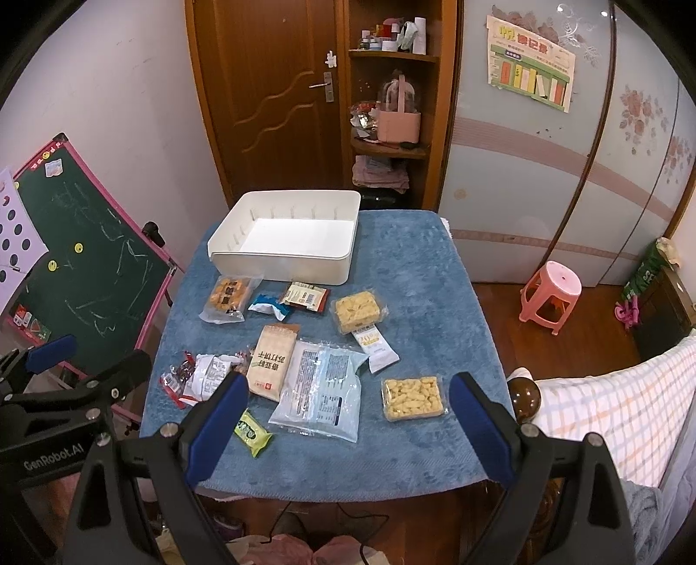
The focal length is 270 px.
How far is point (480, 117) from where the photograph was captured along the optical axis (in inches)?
27.98

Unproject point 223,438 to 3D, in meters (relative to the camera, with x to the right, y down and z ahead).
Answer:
(-0.049, 0.055, 0.086)

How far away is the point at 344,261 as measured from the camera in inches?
18.92

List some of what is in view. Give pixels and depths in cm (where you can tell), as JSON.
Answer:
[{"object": "yellow cake square", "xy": [357, 309], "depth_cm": 44.6}, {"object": "checked cloth", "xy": [609, 408]}]

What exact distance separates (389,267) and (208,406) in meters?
0.517

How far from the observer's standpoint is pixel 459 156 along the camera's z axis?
854 millimetres

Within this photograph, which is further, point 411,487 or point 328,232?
point 328,232

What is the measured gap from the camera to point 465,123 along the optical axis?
0.741 meters

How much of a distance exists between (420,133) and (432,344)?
91.6 cm

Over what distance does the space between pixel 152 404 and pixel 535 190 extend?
4.931 feet

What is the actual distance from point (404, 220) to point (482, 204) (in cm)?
59.9

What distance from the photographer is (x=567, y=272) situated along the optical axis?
41.87 inches

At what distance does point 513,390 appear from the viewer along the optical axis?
0.494 metres

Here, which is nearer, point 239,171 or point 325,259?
point 325,259

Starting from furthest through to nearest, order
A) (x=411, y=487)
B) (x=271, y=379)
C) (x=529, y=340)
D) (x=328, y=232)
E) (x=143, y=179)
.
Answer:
(x=529, y=340) → (x=143, y=179) → (x=328, y=232) → (x=271, y=379) → (x=411, y=487)

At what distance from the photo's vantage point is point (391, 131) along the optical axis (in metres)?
0.939

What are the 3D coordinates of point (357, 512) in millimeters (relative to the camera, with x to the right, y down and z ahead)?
(34, 787, 748)

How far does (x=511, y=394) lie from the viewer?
1.611 ft
